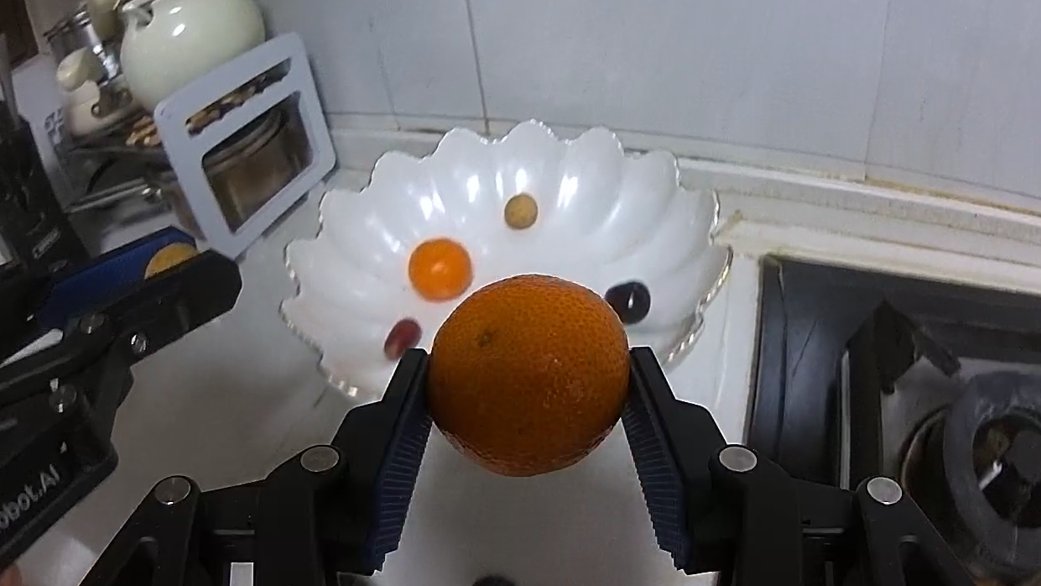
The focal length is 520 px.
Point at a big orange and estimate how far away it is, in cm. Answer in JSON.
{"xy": [528, 387], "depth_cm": 9.6}
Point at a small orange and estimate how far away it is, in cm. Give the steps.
Position in the image: (440, 269)
Edge pixels: (407, 269), (473, 269)
Apparent span = 473 - 407 = 66 px
Physical span ≈ 4.6 cm
Depth = focal length × physical span / apparent span = 520 × 4.6 / 66 = 36.2 cm
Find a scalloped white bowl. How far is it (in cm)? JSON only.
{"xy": [654, 181], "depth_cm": 37.8}
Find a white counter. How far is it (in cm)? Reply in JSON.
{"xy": [268, 400], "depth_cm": 30.4}
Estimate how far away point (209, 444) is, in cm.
27.3
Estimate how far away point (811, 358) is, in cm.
28.4
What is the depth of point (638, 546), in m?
0.212
